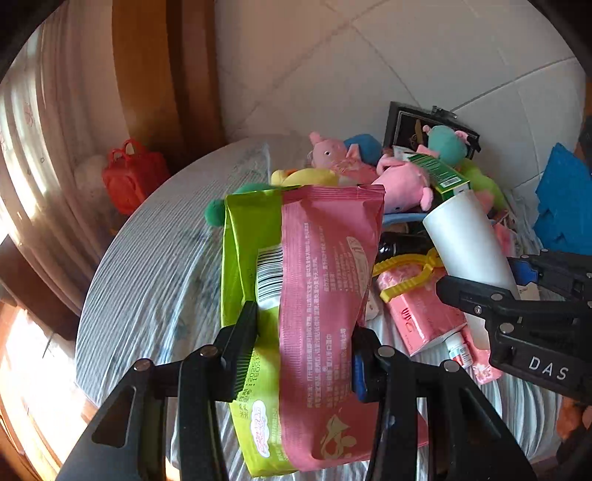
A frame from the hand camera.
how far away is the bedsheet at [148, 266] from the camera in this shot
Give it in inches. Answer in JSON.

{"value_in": 13.1}

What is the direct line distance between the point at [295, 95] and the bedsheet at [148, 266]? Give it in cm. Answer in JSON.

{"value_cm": 70.0}

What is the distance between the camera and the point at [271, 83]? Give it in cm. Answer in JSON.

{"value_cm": 64.4}

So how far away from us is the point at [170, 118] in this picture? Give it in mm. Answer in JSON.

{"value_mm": 692}

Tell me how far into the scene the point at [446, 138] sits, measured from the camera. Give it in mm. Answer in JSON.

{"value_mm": 398}

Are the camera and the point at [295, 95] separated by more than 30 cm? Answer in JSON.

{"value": true}

